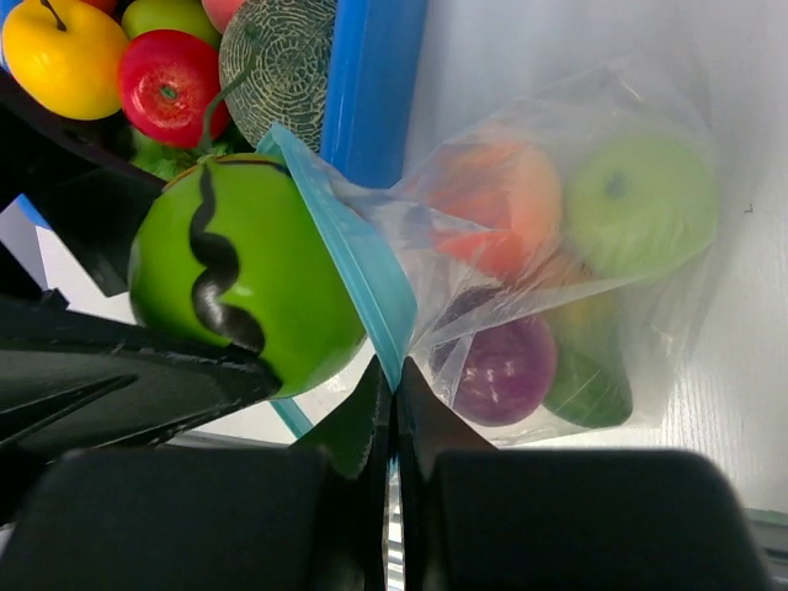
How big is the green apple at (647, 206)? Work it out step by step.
Real span ≈ 8.0 cm
Endpoints: (566, 206), (717, 206)
Span in the image = 717 − 566 = 151 px
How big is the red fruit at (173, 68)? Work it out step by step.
Real span ≈ 7.5 cm
Endpoints: (146, 135), (188, 33)
Span in the image = √((188 − 146)² + (135 − 33)²) = 110 px
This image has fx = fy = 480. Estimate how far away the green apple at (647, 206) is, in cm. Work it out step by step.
Depth = focal length × real span ÷ span in the image = 480 × 8.0 ÷ 151 = 25.4 cm
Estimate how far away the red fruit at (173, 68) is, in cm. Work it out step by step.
Depth = focal length × real span ÷ span in the image = 480 × 7.5 ÷ 110 = 32.7 cm
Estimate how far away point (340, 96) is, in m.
0.261
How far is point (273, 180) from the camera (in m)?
0.145
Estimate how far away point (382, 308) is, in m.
0.130
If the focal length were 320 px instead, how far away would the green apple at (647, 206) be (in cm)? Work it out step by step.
Depth = focal length × real span ÷ span in the image = 320 × 8.0 ÷ 151 = 17.0 cm
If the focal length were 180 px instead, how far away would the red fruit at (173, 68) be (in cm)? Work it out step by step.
Depth = focal length × real span ÷ span in the image = 180 × 7.5 ÷ 110 = 12.3 cm
